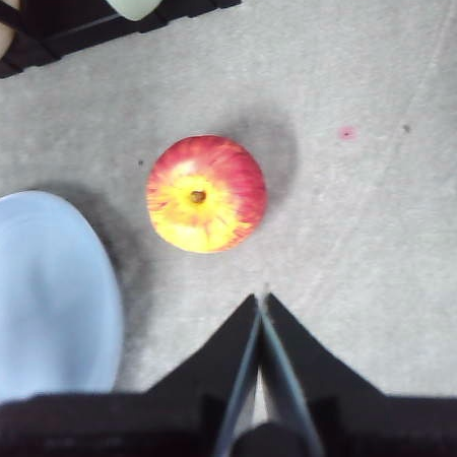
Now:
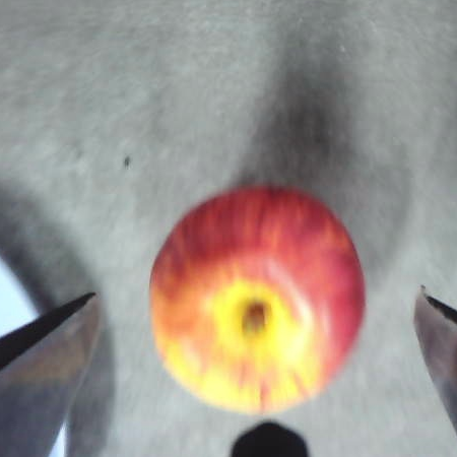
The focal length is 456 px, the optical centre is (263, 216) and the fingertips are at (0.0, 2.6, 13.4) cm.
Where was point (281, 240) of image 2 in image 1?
[200, 149]
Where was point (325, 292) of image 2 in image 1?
[228, 171]
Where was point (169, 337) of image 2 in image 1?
[153, 210]
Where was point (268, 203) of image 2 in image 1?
[194, 137]
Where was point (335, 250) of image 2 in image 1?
[231, 150]
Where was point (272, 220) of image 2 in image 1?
[195, 142]
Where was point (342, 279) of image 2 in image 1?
[237, 164]
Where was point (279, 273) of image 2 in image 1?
[203, 166]
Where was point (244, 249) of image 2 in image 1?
[184, 158]
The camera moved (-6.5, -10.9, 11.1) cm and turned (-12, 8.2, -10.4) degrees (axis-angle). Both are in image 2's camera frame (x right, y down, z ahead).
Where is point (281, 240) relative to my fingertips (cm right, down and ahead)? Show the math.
In image 1: (200, 149)
Lens distortion: small
With the camera's turn undone = (200, 149) rotated by (12, -8.2, 10.4) degrees = (150, 26)
Parallax in y = 26 - 240 = -214 px
Pixels from centre = 26 - 216 = -190 px
Depth = (focal length × move down - pixels from centre × move ahead) / parallax = (456 × (-10.9) - (-190) × 11.1) / (-214) = (-4970.4 - (-2109)) / (-214) = -2861.4 / (-214) = 13.4 cm
Right of the camera = (x - centre x) × depth / focal length = (281 - 263) × 13.4 / 456 = 0.5 cm
Down from the camera = (y - centre y) × depth / focal length = (240 - 216) × 13.4 / 456 = 0.7 cm
Offset = (right, down, depth) - fingertips = (0.5, 0.7, 13.4) - (0.0, 2.6, 13.4) = (0.5, -1.9, 0.0) cm
Would closing now pinch that exact spot? maybe
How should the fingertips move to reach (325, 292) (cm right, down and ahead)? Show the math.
In image 1: (228, 171)
Lens distortion: small
With the camera's turn undone = (228, 171) rotated by (12, -8.2, 10.4) degrees = (177, 57)
Parallax in y = 57 - 292 = -235 px
Pixels from centre = 57 - 216 = -159 px
Depth = (focal length × move down - pixels from centre × move ahead) / parallax = (456 × (-10.9) - (-159) × 11.1) / (-235) = (-4970.4 - (-1764.9)) / (-235) = -3205.5 / (-235) = 13.6 cm
Right of the camera = (x - centre x) × depth / focal length = (325 - 263) × 13.6 / 456 = 1.8 cm
Down from the camera = (y - centre y) × depth / focal length = (292 - 216) × 13.6 / 456 = 2.3 cm
Offset = (right, down, depth) - fingertips = (1.8, 2.3, 13.6) - (0.0, 2.6, 13.4) = (1.8, -0.3, 0.2) cm
Would closing now pinch that exact spot? yes
